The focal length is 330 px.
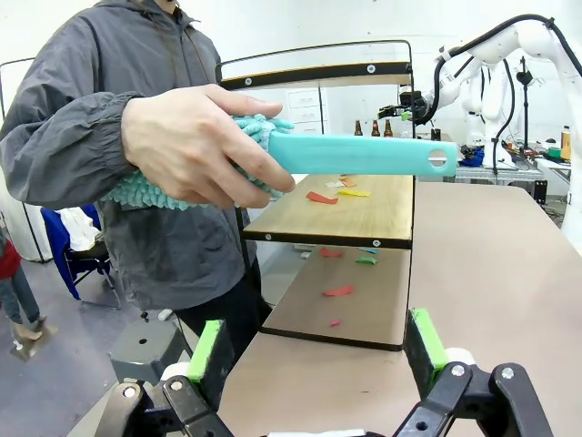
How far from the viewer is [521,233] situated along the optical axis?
63.0 centimetres

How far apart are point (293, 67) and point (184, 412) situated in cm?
30.6

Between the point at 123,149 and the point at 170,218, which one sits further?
the point at 170,218

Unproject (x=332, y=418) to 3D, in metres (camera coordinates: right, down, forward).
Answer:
(0.039, 0.207, 0.311)

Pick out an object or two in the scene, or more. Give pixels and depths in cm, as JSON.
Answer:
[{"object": "duster", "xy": [365, 155], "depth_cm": 21.3}]

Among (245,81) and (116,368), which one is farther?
(116,368)

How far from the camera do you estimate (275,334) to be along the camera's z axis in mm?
452

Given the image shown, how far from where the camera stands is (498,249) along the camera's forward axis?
58.4cm

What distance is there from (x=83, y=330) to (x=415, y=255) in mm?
1972

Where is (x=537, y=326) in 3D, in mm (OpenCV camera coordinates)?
(351, 147, 372)

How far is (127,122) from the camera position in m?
0.232

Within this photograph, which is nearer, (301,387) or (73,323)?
(301,387)

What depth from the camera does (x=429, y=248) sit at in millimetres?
630

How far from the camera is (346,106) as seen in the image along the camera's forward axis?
10.452ft

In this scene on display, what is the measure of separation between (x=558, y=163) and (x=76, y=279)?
381.6 centimetres

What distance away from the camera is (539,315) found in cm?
39.1

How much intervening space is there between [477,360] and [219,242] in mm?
453

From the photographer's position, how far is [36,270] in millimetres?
2476
